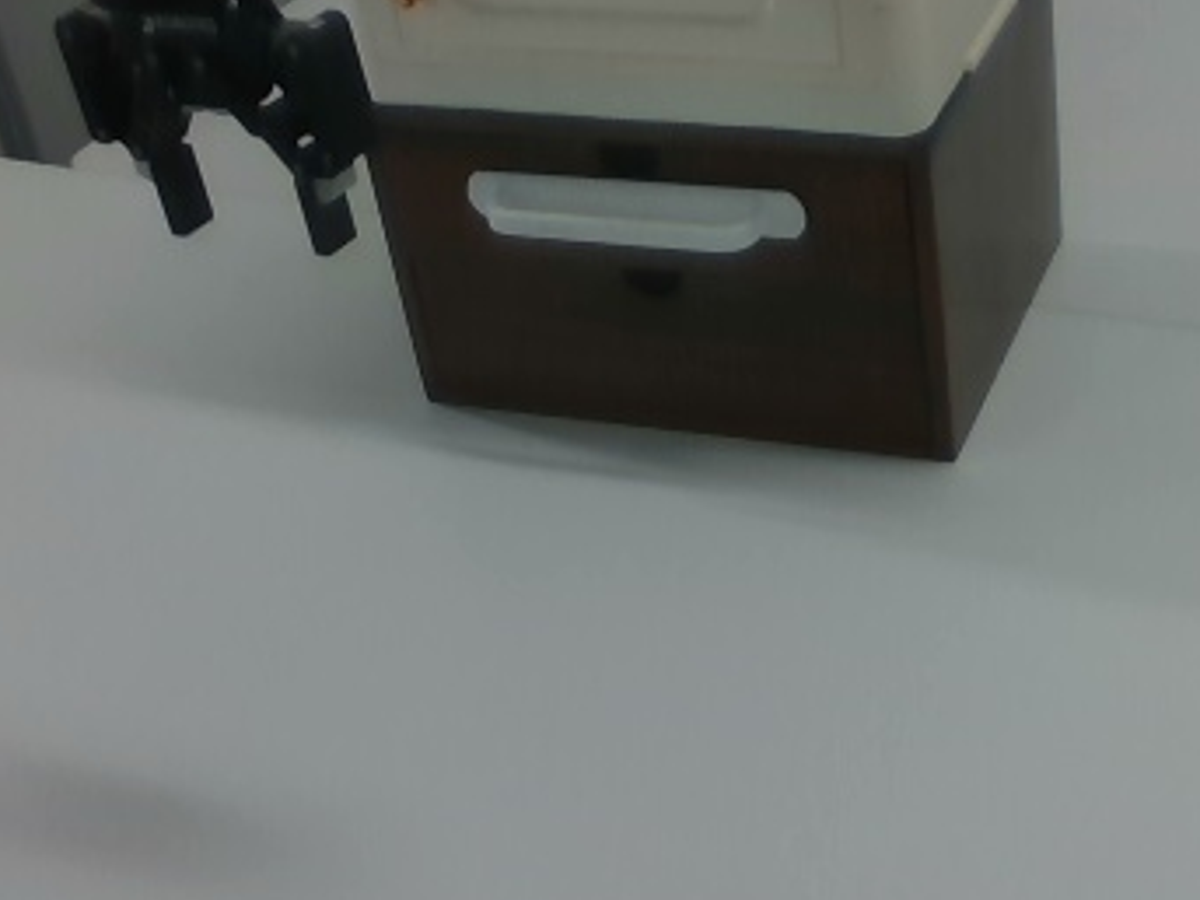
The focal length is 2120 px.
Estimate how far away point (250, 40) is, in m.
0.855
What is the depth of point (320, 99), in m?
0.851
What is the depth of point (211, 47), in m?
0.865
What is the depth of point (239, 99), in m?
0.866
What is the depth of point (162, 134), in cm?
91.6
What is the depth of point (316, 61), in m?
0.845
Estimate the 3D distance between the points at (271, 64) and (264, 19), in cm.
2.2
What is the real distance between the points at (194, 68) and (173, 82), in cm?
2.8
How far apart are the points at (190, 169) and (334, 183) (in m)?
0.086
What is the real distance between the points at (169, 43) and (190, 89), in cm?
2.1
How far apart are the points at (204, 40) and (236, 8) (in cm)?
2.5
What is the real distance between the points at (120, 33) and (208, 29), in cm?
5.1
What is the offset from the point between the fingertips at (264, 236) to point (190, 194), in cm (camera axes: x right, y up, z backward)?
-3.5, 1.9, -1.1
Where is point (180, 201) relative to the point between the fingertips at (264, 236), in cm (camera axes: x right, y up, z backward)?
-3.8, 1.6, -0.6
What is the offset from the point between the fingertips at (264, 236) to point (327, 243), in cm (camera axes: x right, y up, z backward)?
3.3, -0.5, 3.0
